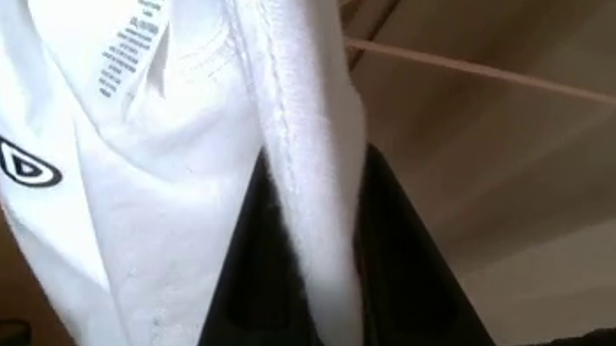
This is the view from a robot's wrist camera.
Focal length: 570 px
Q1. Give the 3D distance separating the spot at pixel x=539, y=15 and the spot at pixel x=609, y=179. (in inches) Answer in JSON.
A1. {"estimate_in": 9.0}

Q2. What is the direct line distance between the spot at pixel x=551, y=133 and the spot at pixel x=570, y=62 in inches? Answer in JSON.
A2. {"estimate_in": 4.3}

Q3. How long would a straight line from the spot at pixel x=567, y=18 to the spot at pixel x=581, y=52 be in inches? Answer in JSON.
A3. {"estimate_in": 1.7}

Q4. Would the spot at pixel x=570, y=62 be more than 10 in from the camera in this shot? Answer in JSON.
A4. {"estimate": true}

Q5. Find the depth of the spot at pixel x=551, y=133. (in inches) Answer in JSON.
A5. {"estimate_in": 30.4}

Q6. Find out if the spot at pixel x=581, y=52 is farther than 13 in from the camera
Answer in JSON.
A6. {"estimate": true}

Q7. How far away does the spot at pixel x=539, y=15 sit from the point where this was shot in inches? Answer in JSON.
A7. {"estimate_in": 27.2}

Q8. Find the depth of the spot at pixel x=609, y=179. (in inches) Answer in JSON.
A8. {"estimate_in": 29.2}

